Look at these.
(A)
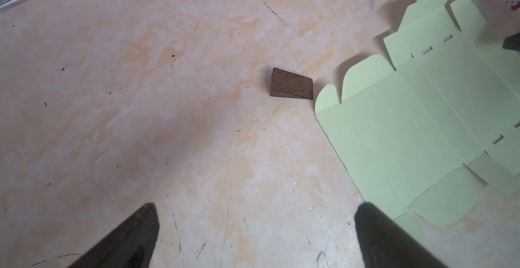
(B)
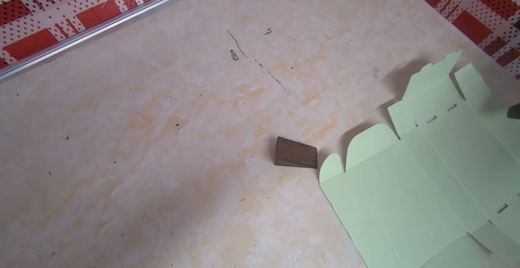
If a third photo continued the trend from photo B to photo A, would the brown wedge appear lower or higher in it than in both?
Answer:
higher
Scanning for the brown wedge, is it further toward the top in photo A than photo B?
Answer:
yes
